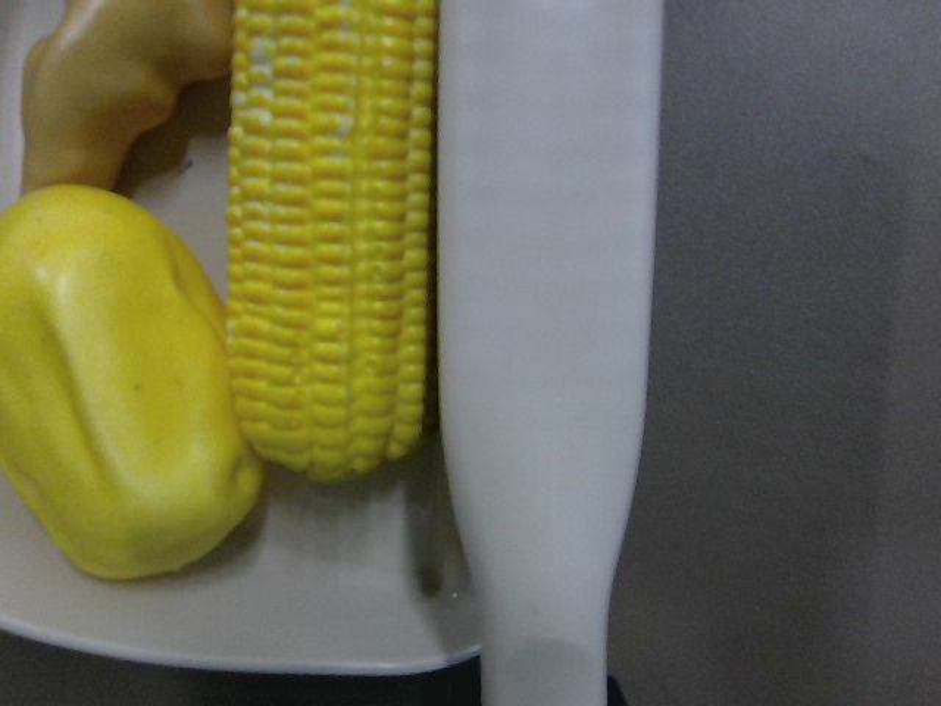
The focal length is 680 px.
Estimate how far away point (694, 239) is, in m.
0.174
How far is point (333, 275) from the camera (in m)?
0.141
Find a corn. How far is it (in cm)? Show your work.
Position in the image: (331, 133)
Opposite edges: (228, 237), (428, 241)
Span in pixels = sqrt((428 - 228)^2 + (241 - 237)^2) = 200 px
Physical span ≈ 4.3 cm
Depth = focal length * physical span / span in pixels = 680 * 4.3 / 200 = 14.6 cm
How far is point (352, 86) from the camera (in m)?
0.134
